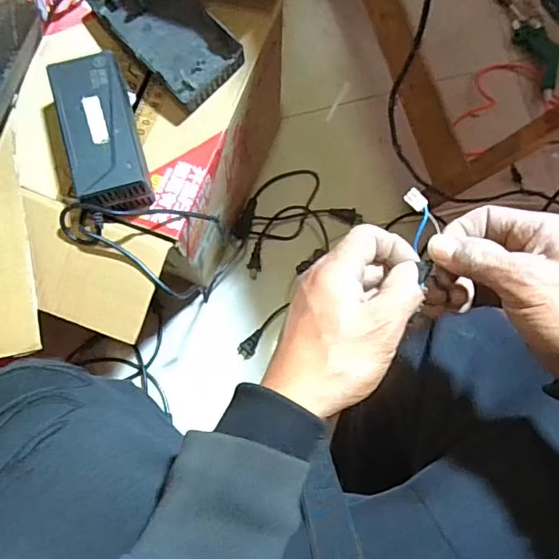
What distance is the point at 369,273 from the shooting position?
1.136 ft

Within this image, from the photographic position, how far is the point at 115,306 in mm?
552

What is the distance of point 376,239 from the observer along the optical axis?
1.101 feet

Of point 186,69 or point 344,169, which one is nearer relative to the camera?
point 186,69

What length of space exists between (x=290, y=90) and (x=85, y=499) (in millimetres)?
836

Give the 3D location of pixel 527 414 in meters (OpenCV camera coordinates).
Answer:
(0.199, 0.109, 0.406)

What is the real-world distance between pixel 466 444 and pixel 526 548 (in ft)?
0.319

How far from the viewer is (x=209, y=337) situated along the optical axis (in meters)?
0.809

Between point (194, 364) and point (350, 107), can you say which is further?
point (350, 107)

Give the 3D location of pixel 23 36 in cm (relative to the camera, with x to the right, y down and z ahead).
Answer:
(-27.2, -25.7, 55.6)

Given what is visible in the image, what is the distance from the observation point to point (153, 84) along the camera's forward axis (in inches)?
23.68

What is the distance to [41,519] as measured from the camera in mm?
296

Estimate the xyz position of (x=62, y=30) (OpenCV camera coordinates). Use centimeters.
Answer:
(-24.7, -28.3, 59.7)

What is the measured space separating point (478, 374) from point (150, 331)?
52.9 cm

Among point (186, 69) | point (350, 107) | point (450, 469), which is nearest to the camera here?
point (450, 469)

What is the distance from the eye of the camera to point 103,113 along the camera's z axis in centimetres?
52.3

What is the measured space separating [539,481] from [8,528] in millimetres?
373

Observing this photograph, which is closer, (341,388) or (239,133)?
(341,388)

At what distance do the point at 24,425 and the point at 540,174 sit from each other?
0.824m

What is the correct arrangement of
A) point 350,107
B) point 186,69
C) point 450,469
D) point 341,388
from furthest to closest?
1. point 350,107
2. point 186,69
3. point 450,469
4. point 341,388

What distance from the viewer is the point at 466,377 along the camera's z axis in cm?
45.5

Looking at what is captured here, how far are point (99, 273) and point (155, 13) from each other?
302 millimetres

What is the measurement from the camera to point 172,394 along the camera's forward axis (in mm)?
795
